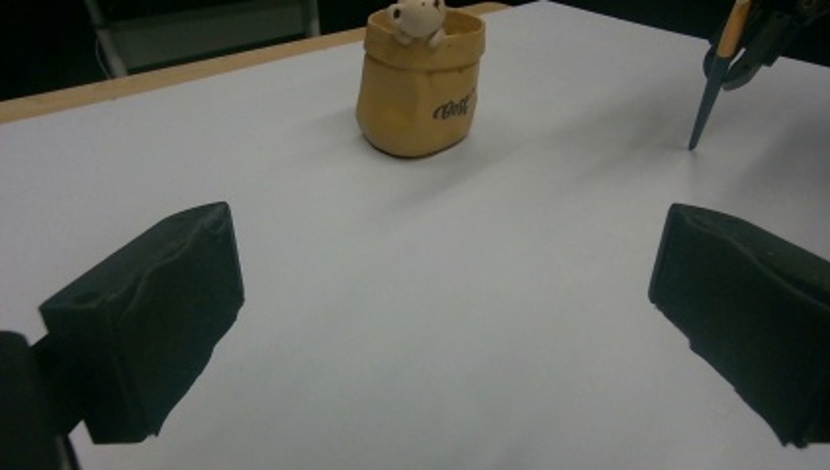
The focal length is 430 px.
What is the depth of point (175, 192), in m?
0.251
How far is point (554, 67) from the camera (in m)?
0.438
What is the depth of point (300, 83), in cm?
37.8
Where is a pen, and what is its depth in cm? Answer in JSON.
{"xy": [707, 96], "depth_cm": 26.3}
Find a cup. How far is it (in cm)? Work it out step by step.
Location: (421, 83)
Opposite edges: (362, 72), (477, 85)
Size in the image = sqrt((477 - 362)^2 + (85 - 72)^2) = 116 px
True size ≈ 7.5 cm
Distance from the camera = focal length * true size / size in the image = 430 * 7.5 / 116 = 27.8 cm
